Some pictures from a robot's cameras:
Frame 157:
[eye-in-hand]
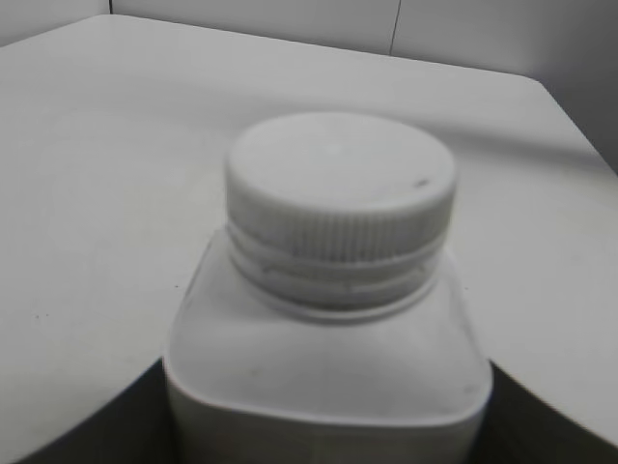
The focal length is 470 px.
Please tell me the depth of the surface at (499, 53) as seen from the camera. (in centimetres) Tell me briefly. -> Close to 51.7cm.
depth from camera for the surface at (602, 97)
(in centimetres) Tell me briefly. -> It's roughly 51.6cm from the lens.
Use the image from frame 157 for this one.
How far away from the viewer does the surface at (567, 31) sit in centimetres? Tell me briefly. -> I'd estimate 49.3cm.
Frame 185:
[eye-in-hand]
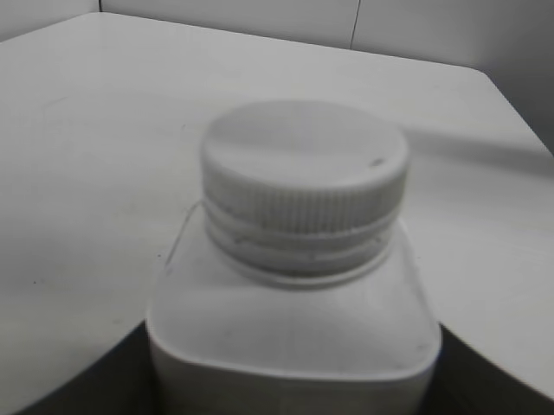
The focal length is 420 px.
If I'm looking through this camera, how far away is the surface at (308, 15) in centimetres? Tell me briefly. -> About 51.2cm from the camera.
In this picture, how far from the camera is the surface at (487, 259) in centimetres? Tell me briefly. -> 23.3cm.
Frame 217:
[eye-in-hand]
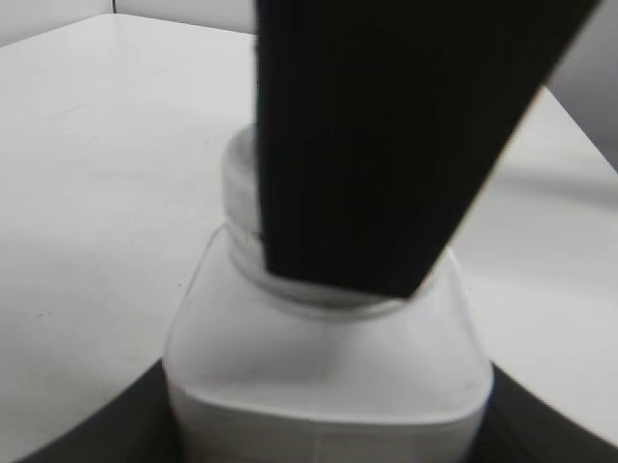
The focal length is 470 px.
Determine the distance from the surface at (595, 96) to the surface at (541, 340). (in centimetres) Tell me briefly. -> I'd say 42.2cm.
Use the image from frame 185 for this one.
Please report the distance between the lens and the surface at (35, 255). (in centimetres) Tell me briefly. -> The depth is 20.0cm.
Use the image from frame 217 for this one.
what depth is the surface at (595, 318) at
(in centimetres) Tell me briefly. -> I'd say 22.3cm.
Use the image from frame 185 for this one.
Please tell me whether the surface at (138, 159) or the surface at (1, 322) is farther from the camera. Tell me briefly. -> It would be the surface at (138, 159).
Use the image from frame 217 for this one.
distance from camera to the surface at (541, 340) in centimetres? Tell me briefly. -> About 20.6cm.
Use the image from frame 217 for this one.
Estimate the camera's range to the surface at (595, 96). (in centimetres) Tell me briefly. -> The surface at (595, 96) sits about 52.2cm away.
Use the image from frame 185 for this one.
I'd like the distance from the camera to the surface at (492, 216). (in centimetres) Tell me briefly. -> Somewhere near 26.8cm.
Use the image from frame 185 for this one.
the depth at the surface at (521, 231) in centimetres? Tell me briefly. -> 26.1cm from the camera.
